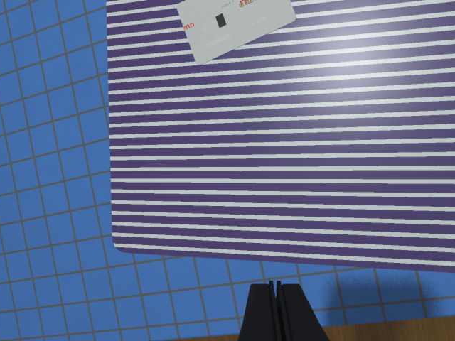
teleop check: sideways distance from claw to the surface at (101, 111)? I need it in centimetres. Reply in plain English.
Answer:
Laterally, the surface at (101, 111) lies away from the gripper tips by 13 cm left.
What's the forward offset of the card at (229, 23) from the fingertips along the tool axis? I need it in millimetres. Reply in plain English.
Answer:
The remaining forward travel before the fingers are even with the card at (229, 23) is 262 mm.
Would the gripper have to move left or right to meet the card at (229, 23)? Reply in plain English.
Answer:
With the gripper as reference, the card at (229, 23) sits to the left.
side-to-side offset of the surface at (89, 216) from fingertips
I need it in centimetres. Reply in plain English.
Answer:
The side-to-side move that centers the gripper on the surface at (89, 216) is 14 cm left.
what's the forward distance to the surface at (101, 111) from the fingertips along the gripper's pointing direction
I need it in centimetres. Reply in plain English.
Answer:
Moving straight along its axis, the tool tip reaches the level of the surface at (101, 111) after 27 cm.
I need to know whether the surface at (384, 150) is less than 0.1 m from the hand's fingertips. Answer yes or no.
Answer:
No.
